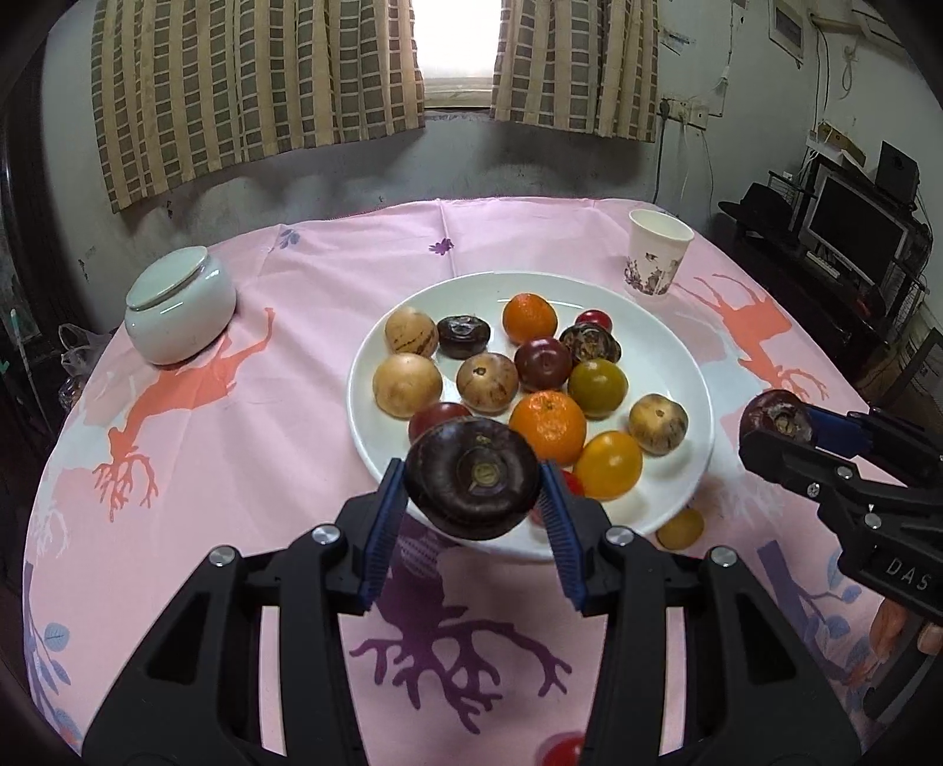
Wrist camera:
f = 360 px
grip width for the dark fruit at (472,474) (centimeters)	3.8
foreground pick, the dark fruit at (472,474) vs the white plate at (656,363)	dark fruit
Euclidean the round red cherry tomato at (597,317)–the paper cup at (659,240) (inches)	4.5
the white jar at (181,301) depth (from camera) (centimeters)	25.7
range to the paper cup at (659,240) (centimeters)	29.6
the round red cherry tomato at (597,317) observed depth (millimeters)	280
